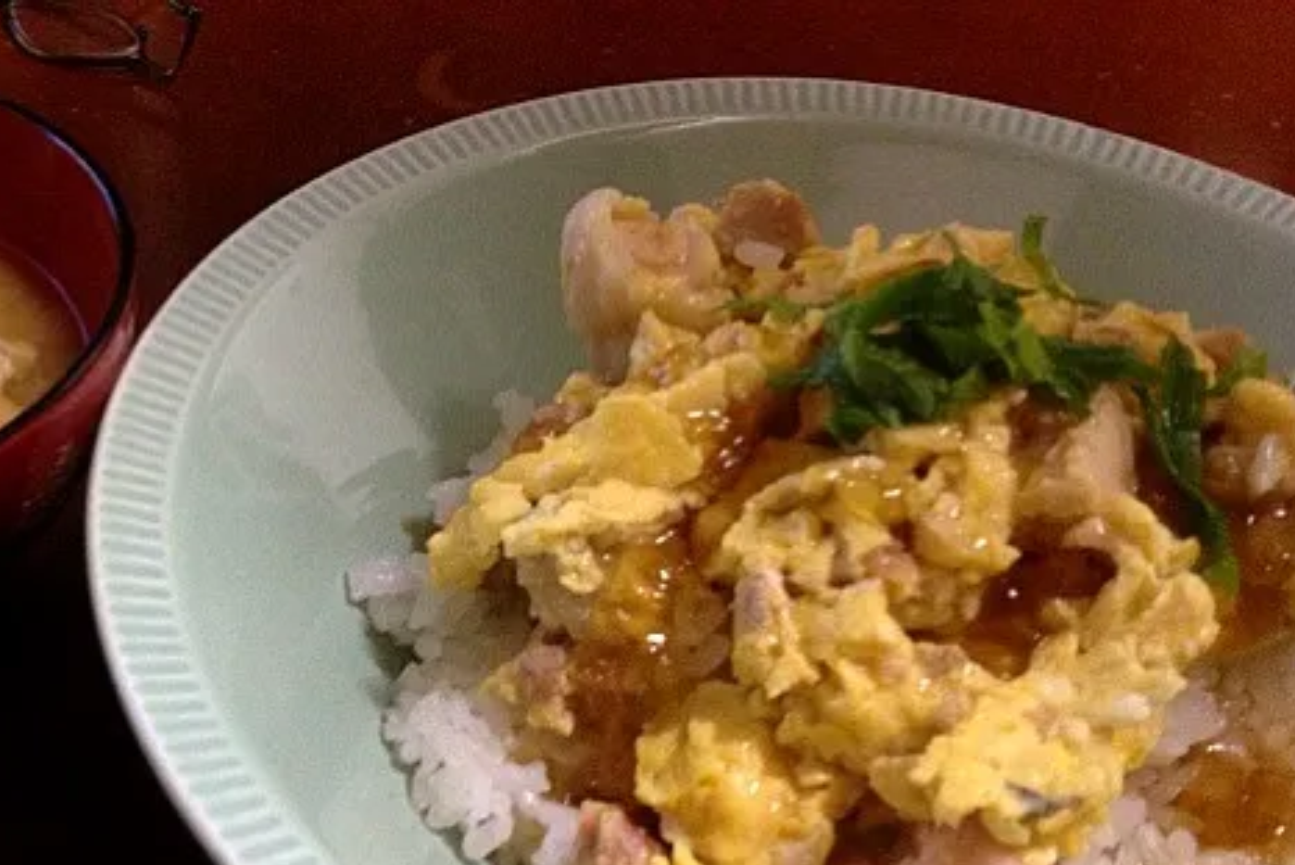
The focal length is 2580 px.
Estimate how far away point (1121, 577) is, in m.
0.39
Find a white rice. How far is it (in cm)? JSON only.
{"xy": [459, 710], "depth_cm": 42.4}
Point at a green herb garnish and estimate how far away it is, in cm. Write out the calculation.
Pixel: (943, 351)
Opposite edges: (779, 382), (1137, 357)
Apparent span = √((1137 − 779)² + (382 − 357)²) = 359 px
Actual span ≈ 5.5 cm
Distance = focal length × actual span ÷ apparent span = 2580 × 5.5 ÷ 359 = 39.5 cm
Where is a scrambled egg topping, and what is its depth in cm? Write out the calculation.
Pixel: (846, 577)
Opposite edges: (471, 493), (1188, 660)
Apparent span = √((1188 − 471)² + (660 − 493)²) = 736 px
Actual span ≈ 11.1 cm
Distance = focal length × actual span ÷ apparent span = 2580 × 11.1 ÷ 736 = 38.9 cm
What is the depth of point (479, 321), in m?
0.49
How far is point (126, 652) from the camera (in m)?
0.38
